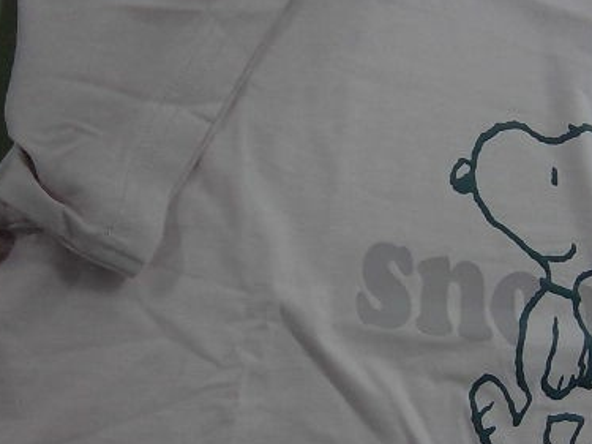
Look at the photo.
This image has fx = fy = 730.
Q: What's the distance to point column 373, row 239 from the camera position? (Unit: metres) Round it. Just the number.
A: 0.30
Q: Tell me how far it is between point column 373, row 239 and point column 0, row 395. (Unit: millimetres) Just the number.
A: 149
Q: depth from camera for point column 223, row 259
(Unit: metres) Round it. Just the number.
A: 0.27
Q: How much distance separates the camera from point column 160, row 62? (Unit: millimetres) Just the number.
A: 276
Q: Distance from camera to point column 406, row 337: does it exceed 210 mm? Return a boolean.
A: True
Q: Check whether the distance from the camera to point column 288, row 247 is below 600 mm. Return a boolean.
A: True
